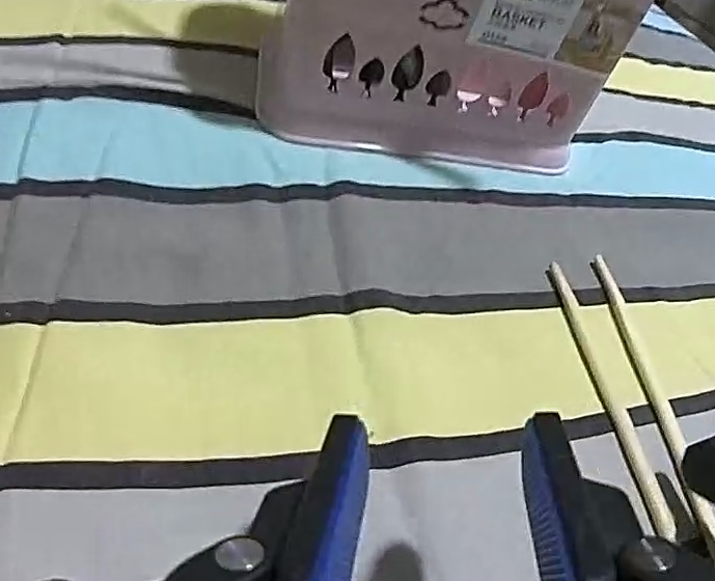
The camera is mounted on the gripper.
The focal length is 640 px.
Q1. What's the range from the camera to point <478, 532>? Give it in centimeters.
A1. 16.4 centimeters

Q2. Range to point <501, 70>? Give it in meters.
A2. 0.239 meters

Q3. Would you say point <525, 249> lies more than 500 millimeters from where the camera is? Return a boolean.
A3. False

